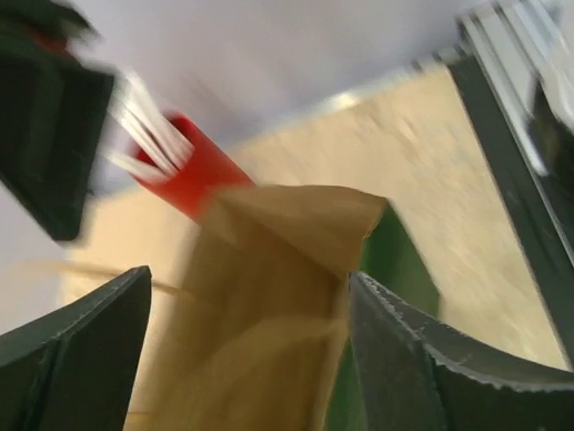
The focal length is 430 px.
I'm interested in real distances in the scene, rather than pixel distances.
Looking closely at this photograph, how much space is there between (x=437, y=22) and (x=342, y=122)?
0.19m

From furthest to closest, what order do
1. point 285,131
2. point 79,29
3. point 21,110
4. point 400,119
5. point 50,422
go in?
point 285,131 → point 400,119 → point 79,29 → point 21,110 → point 50,422

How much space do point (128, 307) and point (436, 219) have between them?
43.9 cm

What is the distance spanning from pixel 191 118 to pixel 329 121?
9.29 inches

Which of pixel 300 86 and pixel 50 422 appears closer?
pixel 50 422

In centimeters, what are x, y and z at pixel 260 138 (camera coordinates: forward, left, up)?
(69.4, 4.3, 12.4)

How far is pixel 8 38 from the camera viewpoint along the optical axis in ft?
0.48

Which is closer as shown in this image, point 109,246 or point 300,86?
point 300,86

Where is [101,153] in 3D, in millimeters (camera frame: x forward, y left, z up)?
(179, 78, 26)

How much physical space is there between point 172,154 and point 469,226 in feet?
1.24

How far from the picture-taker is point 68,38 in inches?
7.00

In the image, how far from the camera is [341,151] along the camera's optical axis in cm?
61.0

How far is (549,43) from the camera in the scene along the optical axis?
0.53 m

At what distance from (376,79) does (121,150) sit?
465 mm

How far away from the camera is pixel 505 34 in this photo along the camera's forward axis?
0.56 metres

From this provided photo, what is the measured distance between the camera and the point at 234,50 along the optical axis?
0.61 m

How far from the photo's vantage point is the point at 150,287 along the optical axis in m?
0.15

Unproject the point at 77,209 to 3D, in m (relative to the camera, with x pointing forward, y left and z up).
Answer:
(0.183, 0.091, 0.003)

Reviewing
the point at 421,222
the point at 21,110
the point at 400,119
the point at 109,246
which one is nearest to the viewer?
the point at 21,110

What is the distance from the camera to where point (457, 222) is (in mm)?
493

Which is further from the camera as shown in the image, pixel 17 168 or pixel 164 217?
pixel 164 217

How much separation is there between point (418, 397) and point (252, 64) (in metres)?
0.61

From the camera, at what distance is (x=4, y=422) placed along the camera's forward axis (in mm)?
67
